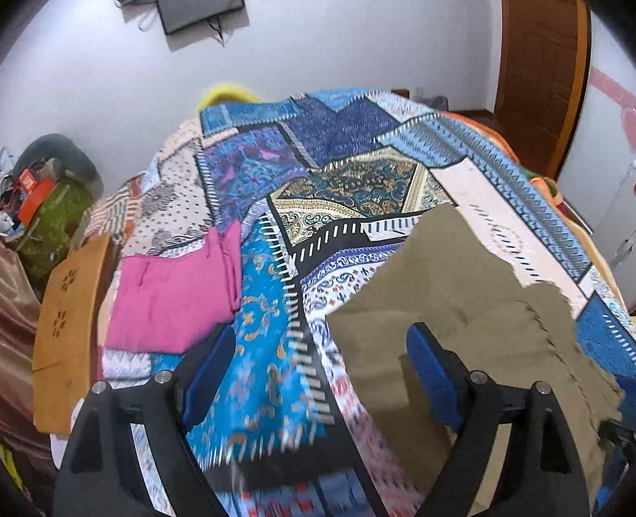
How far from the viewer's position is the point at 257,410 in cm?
15.7

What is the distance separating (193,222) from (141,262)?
0.123m

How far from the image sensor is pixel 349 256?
0.748 ft

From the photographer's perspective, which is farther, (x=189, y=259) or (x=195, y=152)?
(x=195, y=152)

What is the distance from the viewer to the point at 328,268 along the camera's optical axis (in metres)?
0.220

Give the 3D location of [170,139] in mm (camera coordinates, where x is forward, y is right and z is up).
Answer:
(519, -386, 310)

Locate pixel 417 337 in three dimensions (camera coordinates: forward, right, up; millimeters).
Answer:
(104, 45, -36)

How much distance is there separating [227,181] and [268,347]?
372 millimetres

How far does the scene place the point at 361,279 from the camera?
0.696 ft

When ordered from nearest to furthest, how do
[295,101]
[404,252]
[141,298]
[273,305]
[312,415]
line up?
[312,415] < [404,252] < [273,305] < [141,298] < [295,101]

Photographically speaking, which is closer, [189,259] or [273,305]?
[273,305]

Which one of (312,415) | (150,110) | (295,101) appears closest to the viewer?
(312,415)

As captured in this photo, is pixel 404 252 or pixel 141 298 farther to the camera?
pixel 141 298

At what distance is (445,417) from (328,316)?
0.131 meters

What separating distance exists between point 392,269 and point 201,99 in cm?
134.7

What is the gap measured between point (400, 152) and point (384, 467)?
16.79 inches

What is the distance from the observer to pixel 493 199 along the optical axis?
0.987 feet

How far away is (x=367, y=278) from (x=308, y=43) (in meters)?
1.384

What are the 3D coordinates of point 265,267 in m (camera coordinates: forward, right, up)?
(0.263, -0.056, -0.010)

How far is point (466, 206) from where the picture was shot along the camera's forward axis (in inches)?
11.76

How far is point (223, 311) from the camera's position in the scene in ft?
0.818

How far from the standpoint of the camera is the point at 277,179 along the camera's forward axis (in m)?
0.427

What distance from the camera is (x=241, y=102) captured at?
3.653 ft
